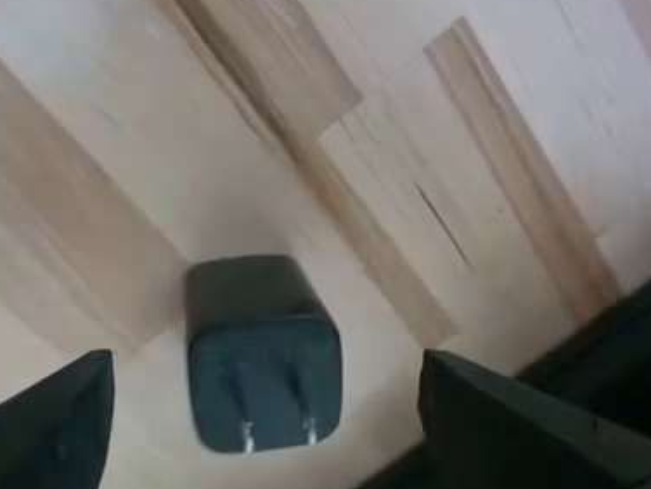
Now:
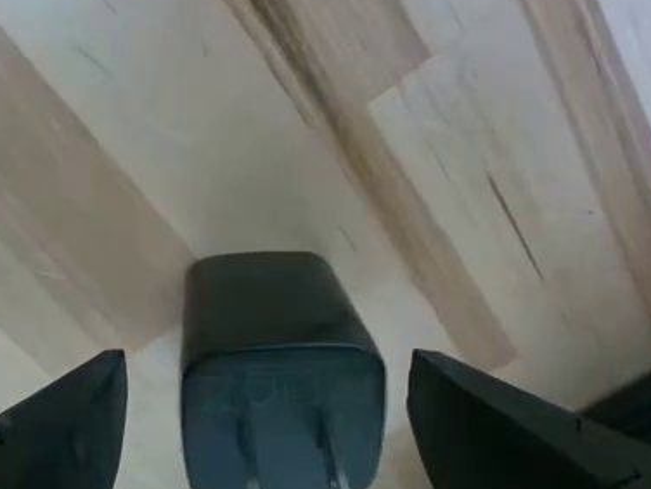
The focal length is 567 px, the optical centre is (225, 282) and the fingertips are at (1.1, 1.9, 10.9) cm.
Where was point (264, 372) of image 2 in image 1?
[247, 341]
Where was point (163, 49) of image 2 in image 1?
[157, 103]
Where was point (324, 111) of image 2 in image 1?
[284, 143]
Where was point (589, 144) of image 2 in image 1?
[493, 158]
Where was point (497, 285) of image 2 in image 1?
[434, 272]
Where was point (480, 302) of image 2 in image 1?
[421, 286]
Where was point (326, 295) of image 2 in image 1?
[295, 286]
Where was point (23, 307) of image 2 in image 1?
[51, 310]
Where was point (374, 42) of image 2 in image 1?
[319, 89]
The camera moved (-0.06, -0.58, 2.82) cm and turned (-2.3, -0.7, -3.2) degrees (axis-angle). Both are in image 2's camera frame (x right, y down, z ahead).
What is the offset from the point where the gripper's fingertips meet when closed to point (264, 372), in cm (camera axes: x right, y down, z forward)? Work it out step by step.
In image 1: (247, 341)
Lens distortion: small
With the camera's turn undone = (247, 341) rotated by (2.3, 0.7, 3.2) degrees = (251, 319)
Shift in y = 319 - 372 = -53 px
Pixels from centre = 319 - 282 = 37 px
Depth = (focal length * move down - pixels from centre * move ahead) / shift = (567 * (-0.58) - 37 * 2.82) / (-53) = (-328.86 - 104.34) / (-53) = -433.2 / (-53) = 8.2 cm
Right of the camera = (x - centre x) * depth / focal length = (264 - 225) * 8.2 / 567 = 0.6 cm
Down from the camera = (y - centre y) * depth / focal length = (372 - 282) * 8.2 / 567 = 1.3 cm
Offset = (right, down, depth) - fingertips = (0.6, 1.3, 8.2) - (1.1, 1.9, 10.9) = (-0.5, -0.6, -2.7) cm
If I closed now, would that point be between the fingertips? maybe
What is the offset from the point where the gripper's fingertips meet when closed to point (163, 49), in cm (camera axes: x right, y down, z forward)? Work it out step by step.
In image 1: (157, 103)
Lens distortion: small
With the camera's turn undone = (157, 103) rotated by (2.3, 0.7, 3.2) degrees = (174, 75)
Shift in y = 75 - 49 = 26 px
Pixels from centre = 75 - 282 = -207 px
Depth = (focal length * move down - pixels from centre * move ahead) / shift = (567 * (-0.58) - (-207) * 2.82) / 26 = (-328.86 - (-583.74)) / 26 = 254.88 / 26 = 9.8 cm
Right of the camera = (x - centre x) * depth / focal length = (163 - 225) * 9.8 / 567 = -1.1 cm
Down from the camera = (y - centre y) * depth / focal length = (49 - 282) * 9.8 / 567 = -4.0 cm
Offset = (right, down, depth) - fingertips = (-1.1, -4.0, 9.8) - (1.1, 1.9, 10.9) = (-2.2, -5.9, -1.1) cm
If I closed now, would that point be between the fingertips? no
